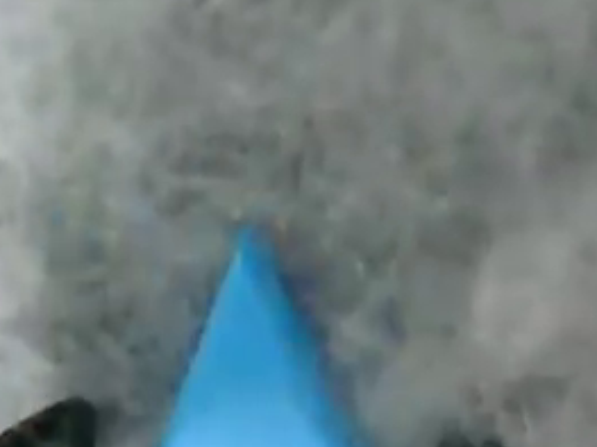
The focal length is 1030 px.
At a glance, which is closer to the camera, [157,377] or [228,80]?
[228,80]

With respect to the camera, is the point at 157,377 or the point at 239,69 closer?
the point at 239,69

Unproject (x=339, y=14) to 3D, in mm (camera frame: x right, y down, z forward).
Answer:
(3, -18, 90)

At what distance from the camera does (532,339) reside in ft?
0.366

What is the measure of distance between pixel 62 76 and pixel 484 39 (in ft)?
0.121

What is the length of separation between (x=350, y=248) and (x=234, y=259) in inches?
0.45

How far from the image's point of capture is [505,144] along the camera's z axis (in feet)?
0.322

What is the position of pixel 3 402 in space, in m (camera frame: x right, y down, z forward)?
(-0.034, 0.021, 0.114)

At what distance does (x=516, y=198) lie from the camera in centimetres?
10.2

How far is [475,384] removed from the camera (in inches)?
4.53

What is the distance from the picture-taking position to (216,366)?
0.351ft

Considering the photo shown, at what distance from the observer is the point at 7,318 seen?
4.21 inches

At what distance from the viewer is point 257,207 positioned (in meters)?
0.101

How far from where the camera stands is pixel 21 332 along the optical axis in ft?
0.355

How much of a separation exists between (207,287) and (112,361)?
1.5 centimetres

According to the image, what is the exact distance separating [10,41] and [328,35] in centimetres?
2.8

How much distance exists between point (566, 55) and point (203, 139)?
0.105 ft

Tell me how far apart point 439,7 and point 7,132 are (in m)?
0.040

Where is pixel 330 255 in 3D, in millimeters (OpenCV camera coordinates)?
(3, 3, 104)

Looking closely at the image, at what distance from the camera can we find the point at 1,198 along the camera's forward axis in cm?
9.8
